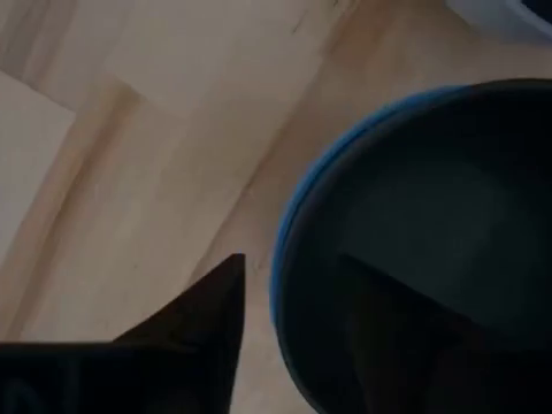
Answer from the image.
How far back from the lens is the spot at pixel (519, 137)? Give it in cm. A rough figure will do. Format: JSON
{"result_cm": 14}
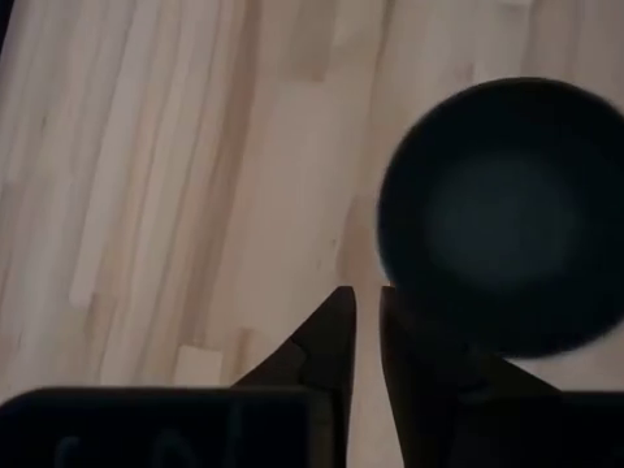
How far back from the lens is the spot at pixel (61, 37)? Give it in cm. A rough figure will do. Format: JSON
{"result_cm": 45}
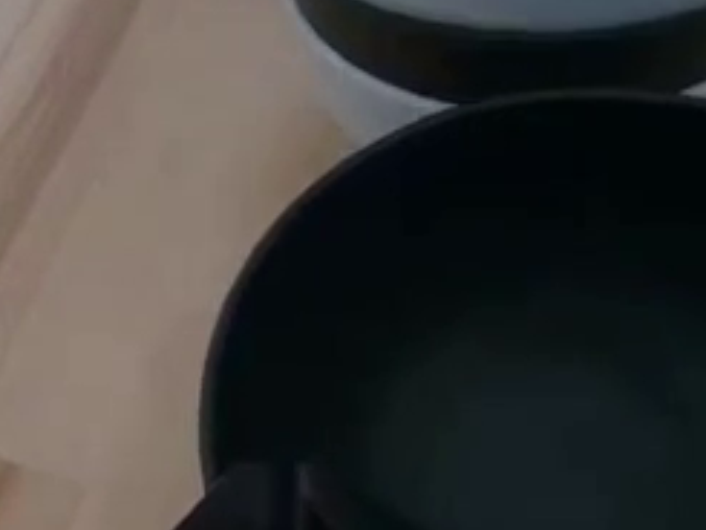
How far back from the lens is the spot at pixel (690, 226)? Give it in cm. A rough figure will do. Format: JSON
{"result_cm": 24}
